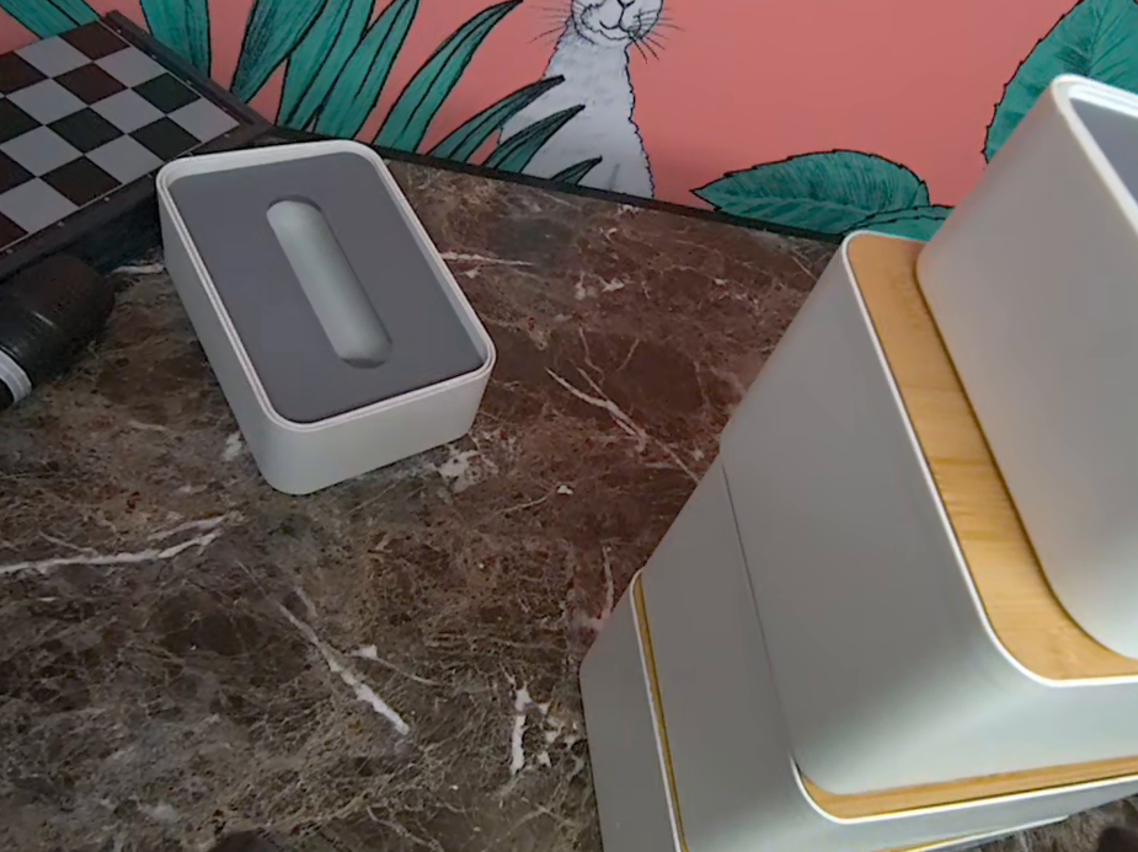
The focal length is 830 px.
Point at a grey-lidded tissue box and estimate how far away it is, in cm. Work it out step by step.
Position in the image: (352, 357)
Edges: (258, 149), (398, 459)
Apparent span = sqrt((398 - 258)**2 + (459 - 149)**2) = 340 px
Real span ~ 19.2 cm
Depth = focal length * real span / apparent span = 830 * 19.2 / 340 = 46.9 cm
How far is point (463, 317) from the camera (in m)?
0.47
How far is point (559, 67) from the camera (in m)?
0.62
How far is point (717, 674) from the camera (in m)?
0.30
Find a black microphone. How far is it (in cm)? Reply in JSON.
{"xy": [41, 316], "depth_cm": 39.8}
